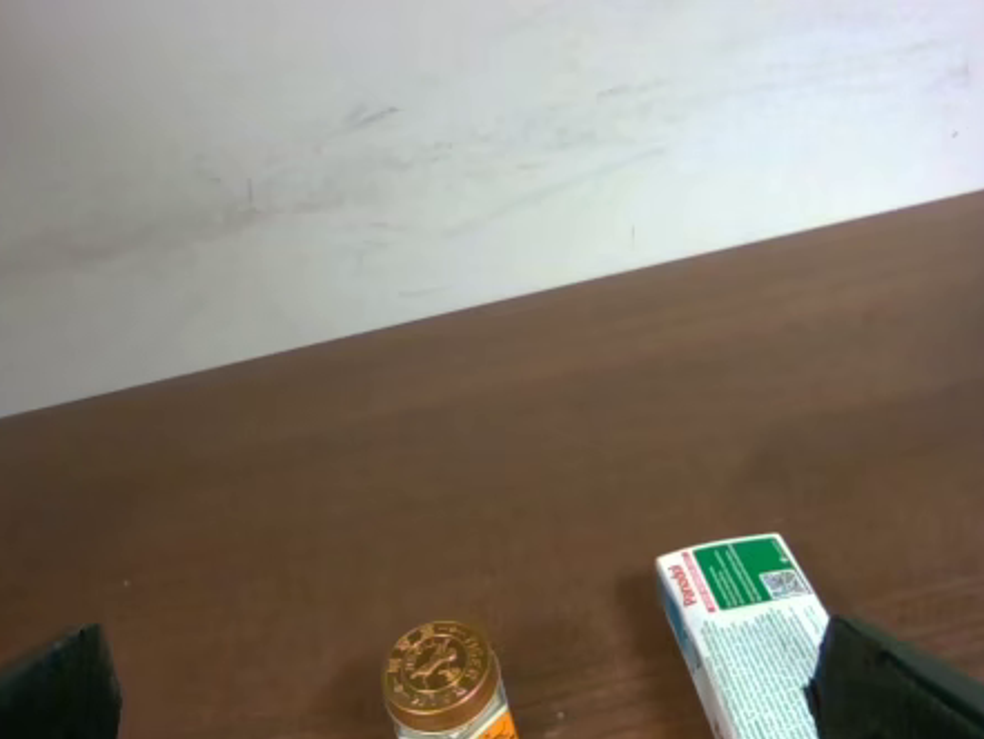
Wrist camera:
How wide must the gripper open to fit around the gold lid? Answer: Somewhere near 0.039 m.
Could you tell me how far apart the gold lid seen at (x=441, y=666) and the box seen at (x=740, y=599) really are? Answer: Somewhere around 0.113 m.
